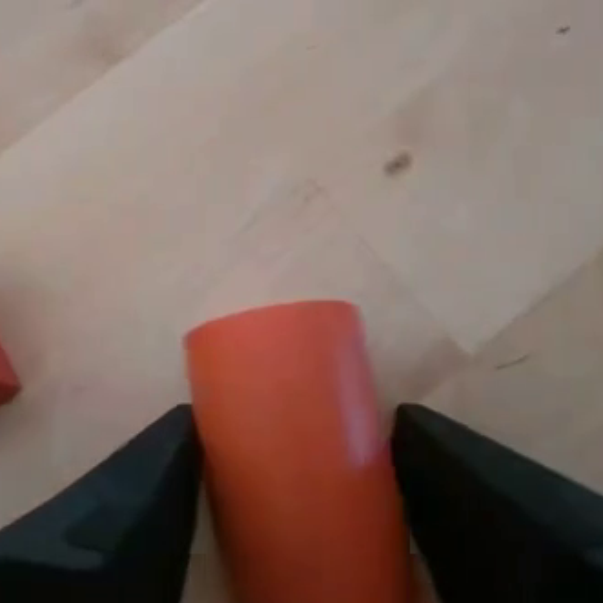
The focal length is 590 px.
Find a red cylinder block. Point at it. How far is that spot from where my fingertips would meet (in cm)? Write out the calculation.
Where the fingertips would meet: pixel (294, 437), depth ≈ 11.0 cm
Red cylinder block: pixel (301, 483), depth ≈ 8.2 cm
Ahead = object depth - fingertip depth = 8.2 - 11.0 = -2.8 cm
Right of the fingertips ≈ -0.2 cm
Down from the fingertips ≈ 0.2 cm
Straight-line distance = sqrt(ahead^2 + right^2 + down^2) = sqrt((-2.8)^2 + (-0.2)^2 + 0.2^2) = 2.8 cm
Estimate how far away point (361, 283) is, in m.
0.108
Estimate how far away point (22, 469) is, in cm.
10.8
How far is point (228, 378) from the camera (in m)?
0.085
